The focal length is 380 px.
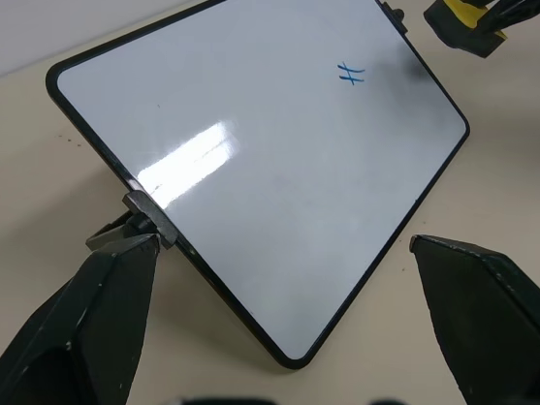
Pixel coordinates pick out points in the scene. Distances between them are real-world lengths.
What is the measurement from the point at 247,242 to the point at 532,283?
0.134 metres

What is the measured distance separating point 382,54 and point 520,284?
260 millimetres

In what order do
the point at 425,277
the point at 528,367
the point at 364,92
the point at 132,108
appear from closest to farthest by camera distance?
the point at 528,367
the point at 425,277
the point at 132,108
the point at 364,92

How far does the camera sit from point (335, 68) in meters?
0.263

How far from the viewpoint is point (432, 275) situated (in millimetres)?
95

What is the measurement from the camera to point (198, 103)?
0.200 metres

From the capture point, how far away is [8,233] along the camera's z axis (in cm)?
25.4

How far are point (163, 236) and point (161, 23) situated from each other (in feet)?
0.374

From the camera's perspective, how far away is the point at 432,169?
0.295 m

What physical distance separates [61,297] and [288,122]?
184 mm

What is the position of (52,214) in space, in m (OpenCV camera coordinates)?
(-0.154, 0.009, 0.263)

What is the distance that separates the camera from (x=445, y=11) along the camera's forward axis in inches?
10.09

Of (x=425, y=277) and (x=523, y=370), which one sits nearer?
(x=523, y=370)

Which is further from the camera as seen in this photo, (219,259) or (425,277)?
(219,259)

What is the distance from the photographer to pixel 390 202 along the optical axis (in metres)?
0.257

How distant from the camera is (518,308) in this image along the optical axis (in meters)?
0.066

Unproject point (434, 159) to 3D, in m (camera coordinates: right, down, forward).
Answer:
(0.127, -0.033, 0.299)

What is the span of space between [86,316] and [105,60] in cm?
15.0

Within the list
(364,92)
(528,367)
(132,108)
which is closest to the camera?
(528,367)

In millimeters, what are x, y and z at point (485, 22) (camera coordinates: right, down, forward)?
(135, -113, 246)

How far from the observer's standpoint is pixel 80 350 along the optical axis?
5.8 centimetres

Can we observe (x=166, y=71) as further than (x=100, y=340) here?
Yes
